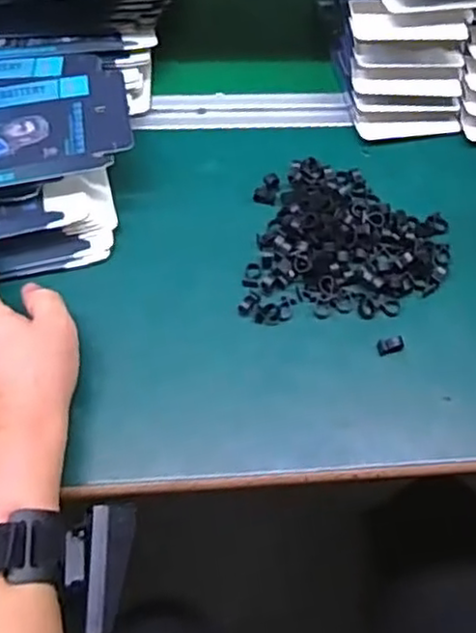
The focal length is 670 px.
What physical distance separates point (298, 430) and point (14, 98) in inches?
12.96

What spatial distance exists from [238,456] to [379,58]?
1.102 feet

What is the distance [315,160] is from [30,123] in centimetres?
22.1

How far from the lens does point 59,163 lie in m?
0.491

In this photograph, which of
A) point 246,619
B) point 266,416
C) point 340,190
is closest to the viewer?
point 266,416

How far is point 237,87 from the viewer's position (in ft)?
1.954

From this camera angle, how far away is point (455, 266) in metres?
0.505

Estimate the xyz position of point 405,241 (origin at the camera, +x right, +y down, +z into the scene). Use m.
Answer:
(0.128, -0.057, 0.500)

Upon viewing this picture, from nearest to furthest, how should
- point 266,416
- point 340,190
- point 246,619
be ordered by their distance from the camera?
point 266,416, point 340,190, point 246,619

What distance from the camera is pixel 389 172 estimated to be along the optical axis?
0.543 metres

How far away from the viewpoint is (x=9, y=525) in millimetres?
373

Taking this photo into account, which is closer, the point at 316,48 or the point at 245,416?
the point at 245,416

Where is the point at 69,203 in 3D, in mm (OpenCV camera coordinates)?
(-124, -86, 508)

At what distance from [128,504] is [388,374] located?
0.614ft

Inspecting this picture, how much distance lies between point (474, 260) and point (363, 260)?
9.1 cm

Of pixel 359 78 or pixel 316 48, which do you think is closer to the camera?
pixel 359 78

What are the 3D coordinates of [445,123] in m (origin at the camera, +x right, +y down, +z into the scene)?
(0.181, -0.168, 0.554)

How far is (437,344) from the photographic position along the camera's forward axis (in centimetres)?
48.0

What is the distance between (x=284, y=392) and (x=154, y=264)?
0.444 feet

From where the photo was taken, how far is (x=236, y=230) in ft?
1.702

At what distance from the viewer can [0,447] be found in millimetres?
401

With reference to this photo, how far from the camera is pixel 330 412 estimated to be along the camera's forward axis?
46.1 cm

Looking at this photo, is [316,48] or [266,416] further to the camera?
[316,48]
